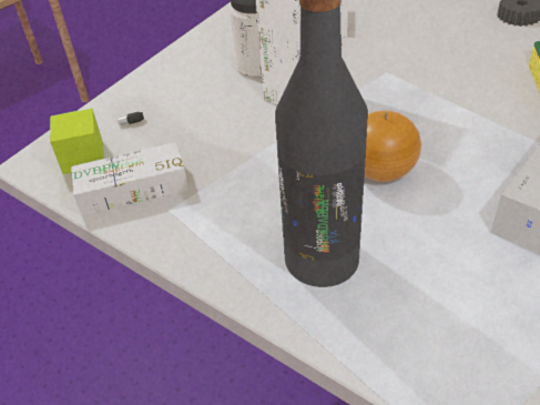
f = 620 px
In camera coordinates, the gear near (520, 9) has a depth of 92.8 cm.
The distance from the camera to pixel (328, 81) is 47.1 cm.
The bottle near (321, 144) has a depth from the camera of 49.0 cm.
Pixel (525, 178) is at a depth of 63.1 cm.
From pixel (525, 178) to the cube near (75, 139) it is 49.8 cm.
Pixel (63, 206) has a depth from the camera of 72.3 cm.
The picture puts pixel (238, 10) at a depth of 82.1 cm.
